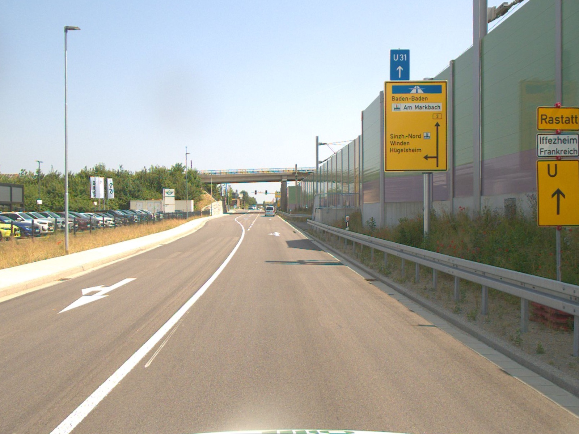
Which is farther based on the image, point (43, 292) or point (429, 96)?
point (429, 96)

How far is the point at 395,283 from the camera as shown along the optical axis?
1312 centimetres

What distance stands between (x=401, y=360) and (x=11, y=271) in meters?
12.2

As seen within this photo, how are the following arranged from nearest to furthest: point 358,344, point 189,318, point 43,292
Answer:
point 358,344, point 189,318, point 43,292

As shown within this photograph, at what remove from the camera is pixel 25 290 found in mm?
12533

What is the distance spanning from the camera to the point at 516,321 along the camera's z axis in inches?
335

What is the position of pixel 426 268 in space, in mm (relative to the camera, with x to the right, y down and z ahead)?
(3183, 1148, 13667)

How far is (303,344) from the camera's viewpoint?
7276 millimetres

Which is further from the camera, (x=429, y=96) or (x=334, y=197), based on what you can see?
(x=334, y=197)

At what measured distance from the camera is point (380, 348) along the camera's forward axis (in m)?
6.99

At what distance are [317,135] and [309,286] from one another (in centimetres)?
6129

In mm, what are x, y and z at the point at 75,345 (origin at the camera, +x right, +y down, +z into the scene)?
(-2614, 1491, 7082)

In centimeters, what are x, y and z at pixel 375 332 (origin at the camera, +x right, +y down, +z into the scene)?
(117, 151, 800)

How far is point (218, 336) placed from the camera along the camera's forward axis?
7.65 meters

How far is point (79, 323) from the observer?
27.7 feet

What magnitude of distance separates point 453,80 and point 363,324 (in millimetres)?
14087

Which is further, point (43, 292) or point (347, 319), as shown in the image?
point (43, 292)

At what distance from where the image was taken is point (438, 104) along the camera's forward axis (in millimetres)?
17522

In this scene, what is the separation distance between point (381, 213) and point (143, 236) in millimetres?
14397

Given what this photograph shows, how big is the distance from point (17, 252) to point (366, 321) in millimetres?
12436

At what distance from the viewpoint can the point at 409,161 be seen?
1757cm

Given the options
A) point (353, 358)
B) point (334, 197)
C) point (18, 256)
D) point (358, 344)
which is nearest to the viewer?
point (353, 358)

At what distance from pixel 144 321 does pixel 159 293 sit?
124 inches
